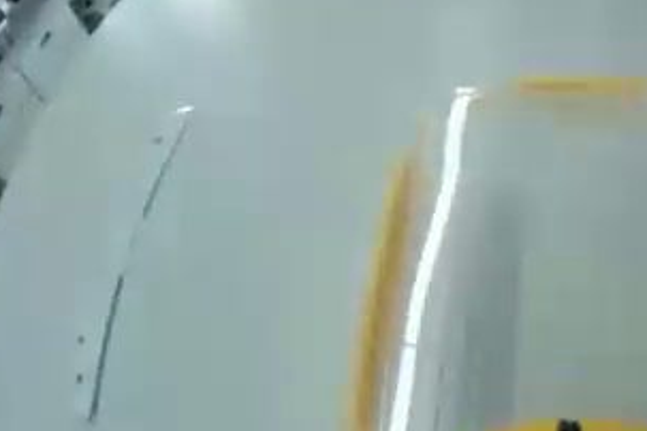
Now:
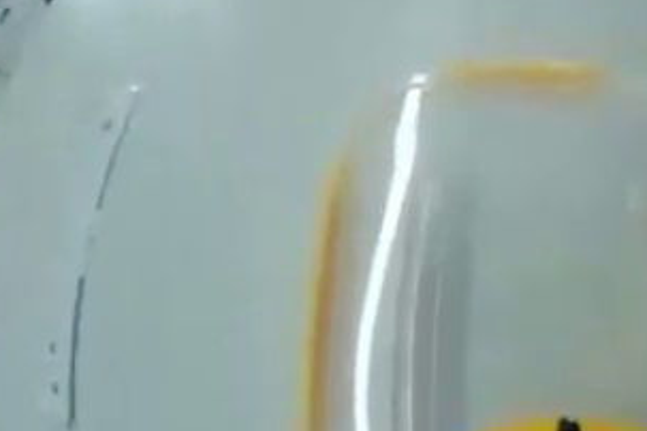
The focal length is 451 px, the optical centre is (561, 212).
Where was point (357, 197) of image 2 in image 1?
[407, 204]
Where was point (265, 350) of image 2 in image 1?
[304, 346]
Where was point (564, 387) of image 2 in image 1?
[607, 386]
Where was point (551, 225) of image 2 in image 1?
[594, 230]
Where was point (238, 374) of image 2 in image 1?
[273, 369]
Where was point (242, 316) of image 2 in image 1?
[283, 313]
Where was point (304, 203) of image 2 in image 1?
[354, 210]
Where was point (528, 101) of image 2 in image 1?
[570, 122]
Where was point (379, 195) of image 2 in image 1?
[428, 203]
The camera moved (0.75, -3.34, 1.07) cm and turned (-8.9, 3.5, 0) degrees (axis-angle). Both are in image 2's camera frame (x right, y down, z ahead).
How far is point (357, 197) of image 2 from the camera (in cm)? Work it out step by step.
Same point in image 1: (407, 204)
Lens distortion: too large to triangulate
Estimated depth ≈ 22.3 cm
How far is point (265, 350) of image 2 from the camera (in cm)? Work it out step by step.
Same point in image 1: (304, 346)
Lens distortion: too large to triangulate
Estimated depth ≈ 19.0 cm
